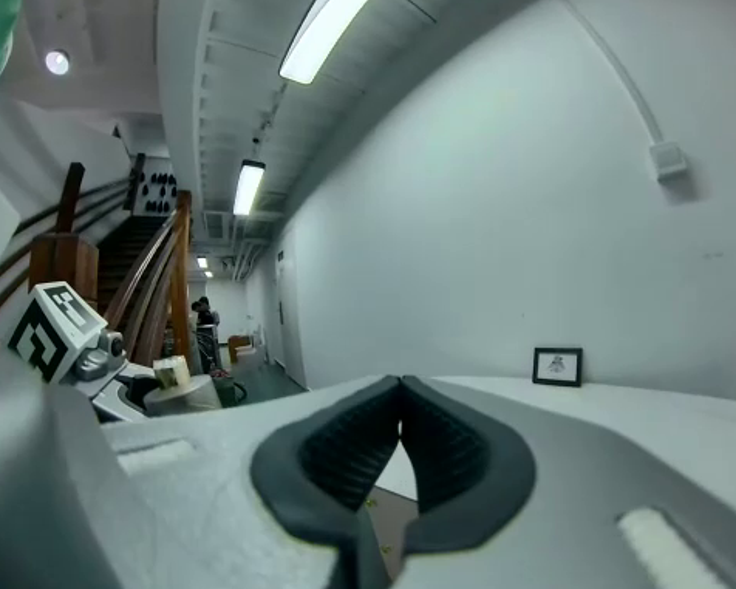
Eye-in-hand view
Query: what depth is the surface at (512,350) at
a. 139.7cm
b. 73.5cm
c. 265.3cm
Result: b
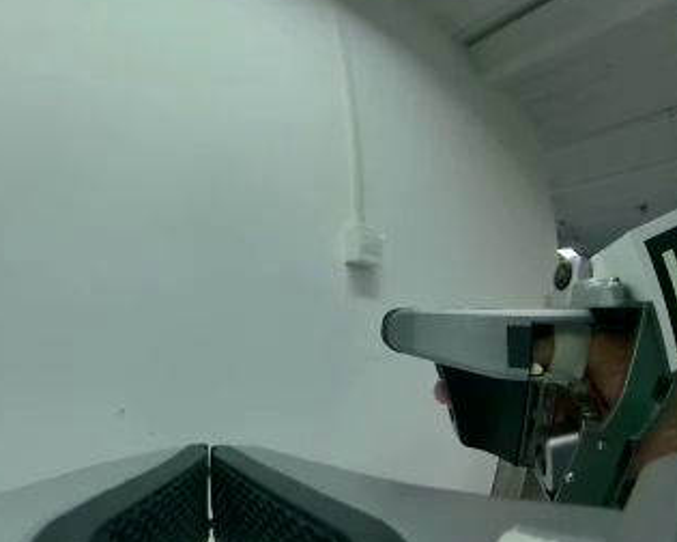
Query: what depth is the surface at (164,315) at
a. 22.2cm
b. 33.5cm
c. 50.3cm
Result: c
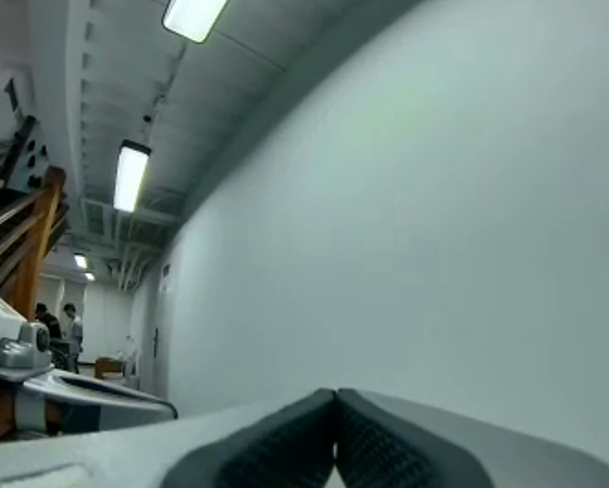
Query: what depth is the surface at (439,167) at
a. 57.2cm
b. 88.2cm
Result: a
